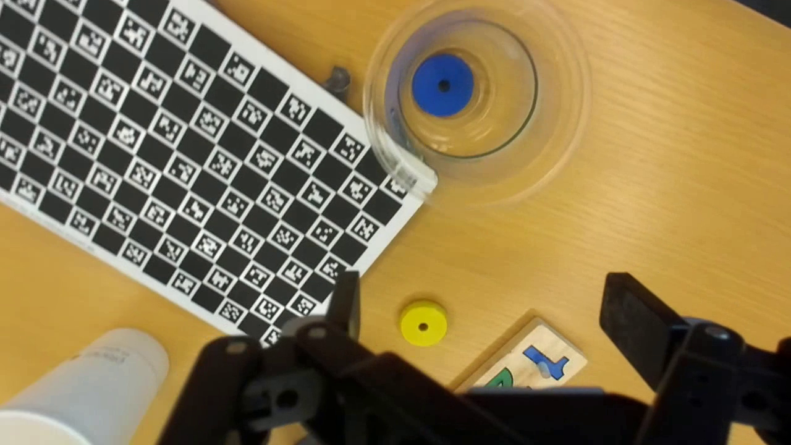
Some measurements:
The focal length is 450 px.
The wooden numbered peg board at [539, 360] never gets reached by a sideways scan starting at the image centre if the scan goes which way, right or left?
Left

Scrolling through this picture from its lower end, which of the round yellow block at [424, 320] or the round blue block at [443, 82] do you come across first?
The round yellow block

